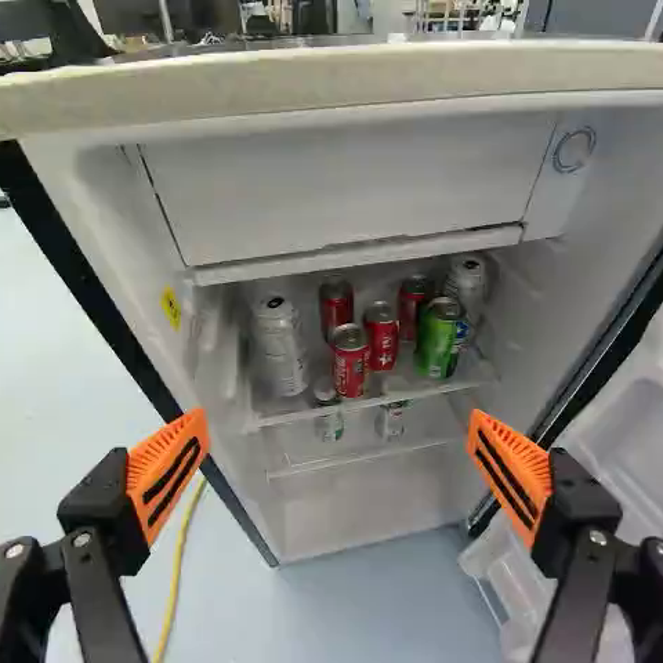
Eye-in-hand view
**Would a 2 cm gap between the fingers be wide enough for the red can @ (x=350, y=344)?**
no

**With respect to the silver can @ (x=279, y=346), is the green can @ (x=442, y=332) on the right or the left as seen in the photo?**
right

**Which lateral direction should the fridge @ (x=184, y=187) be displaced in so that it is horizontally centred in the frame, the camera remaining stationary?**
right

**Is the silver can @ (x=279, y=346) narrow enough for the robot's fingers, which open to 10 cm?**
yes

